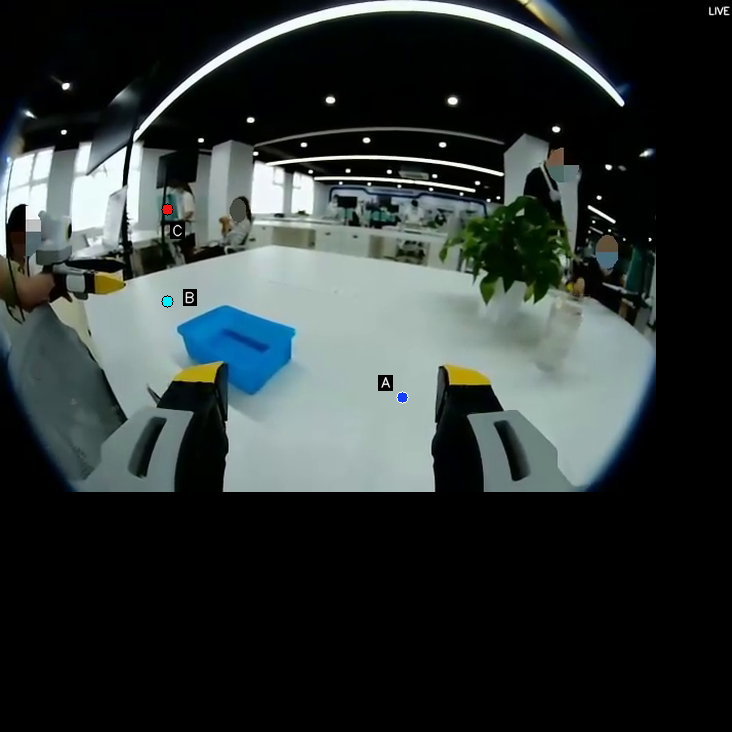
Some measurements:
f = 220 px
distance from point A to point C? approx. 211.0 cm
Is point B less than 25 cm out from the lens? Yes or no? no
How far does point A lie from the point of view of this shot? approx. 24.9 cm
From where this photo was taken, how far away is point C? approx. 148.9 cm
